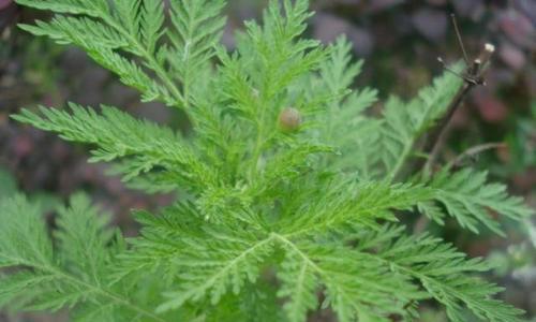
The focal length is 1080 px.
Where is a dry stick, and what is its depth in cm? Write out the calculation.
Position in the image: (453, 106)
Edge pixels: (417, 170), (489, 44)
Apparent span = √((489 - 417)² + (170 - 44)²) = 145 px
Physical span ≈ 7.5 cm
Distance = focal length · physical span / apparent span = 1080 · 7.5 / 145 = 55.9 cm
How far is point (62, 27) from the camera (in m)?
0.478
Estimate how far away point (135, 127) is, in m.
0.503
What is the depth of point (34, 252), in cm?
53.7
